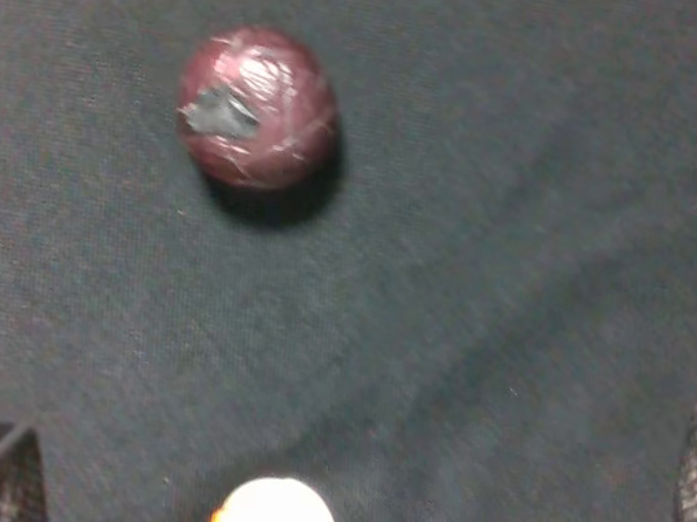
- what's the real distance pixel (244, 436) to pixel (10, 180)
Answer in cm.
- The estimated distance from pixel (10, 180) to pixel (244, 436) is 14.0 cm.
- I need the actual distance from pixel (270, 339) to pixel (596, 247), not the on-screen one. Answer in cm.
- The distance from pixel (270, 339) to pixel (596, 247) is 13.9 cm.
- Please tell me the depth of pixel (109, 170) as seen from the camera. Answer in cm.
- The estimated depth of pixel (109, 170) from the camera is 33.8 cm.
